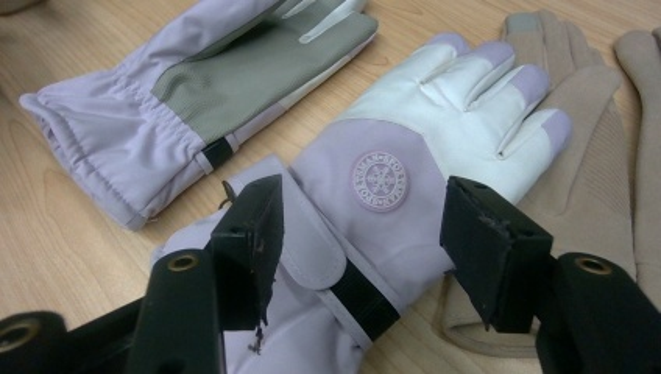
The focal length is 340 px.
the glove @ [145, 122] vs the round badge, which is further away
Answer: I think the glove.
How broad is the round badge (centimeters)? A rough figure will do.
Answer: That'd be about 3cm.
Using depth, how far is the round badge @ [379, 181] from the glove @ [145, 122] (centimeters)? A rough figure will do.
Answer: 14cm or so.
